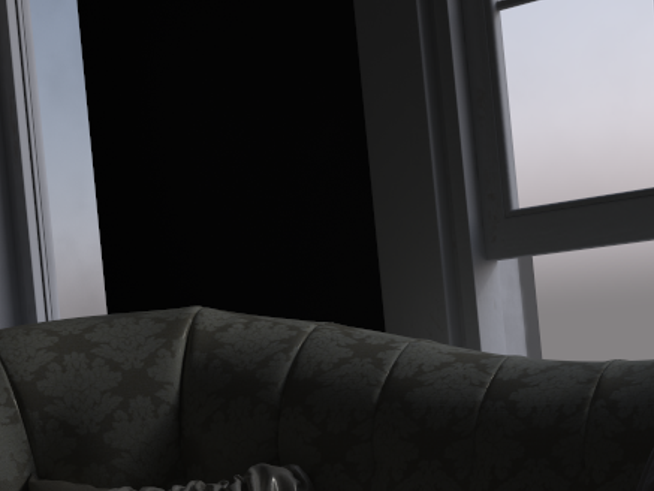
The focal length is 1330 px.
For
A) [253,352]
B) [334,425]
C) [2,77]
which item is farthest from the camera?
[2,77]

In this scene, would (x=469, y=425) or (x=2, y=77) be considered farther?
(x=2, y=77)

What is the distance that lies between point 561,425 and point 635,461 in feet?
0.52

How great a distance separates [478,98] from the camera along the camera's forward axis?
2.94 m

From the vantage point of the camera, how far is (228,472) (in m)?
2.46

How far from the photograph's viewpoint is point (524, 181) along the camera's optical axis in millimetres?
2893

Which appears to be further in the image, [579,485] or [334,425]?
[334,425]

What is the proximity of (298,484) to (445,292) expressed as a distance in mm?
730

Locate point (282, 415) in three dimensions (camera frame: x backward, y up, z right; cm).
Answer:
(-245, -31, -8)

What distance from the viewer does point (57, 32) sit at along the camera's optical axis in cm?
454

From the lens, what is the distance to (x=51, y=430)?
8.11 feet

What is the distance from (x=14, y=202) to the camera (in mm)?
4658

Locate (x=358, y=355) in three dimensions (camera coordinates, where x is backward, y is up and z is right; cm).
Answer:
(-247, -21, 6)

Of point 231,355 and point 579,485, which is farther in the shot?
point 231,355

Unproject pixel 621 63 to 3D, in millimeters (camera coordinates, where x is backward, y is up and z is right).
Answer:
(-2732, 375, 609)

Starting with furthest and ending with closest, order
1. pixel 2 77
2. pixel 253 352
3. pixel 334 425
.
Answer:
pixel 2 77 > pixel 253 352 > pixel 334 425

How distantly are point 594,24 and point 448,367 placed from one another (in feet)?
2.83

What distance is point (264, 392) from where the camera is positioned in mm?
2472

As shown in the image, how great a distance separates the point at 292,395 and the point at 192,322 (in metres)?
0.31

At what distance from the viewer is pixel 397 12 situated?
298 cm

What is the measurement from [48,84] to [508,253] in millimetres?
2219

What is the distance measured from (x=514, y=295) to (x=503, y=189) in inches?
16.5

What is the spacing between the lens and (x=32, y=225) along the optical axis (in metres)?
4.62
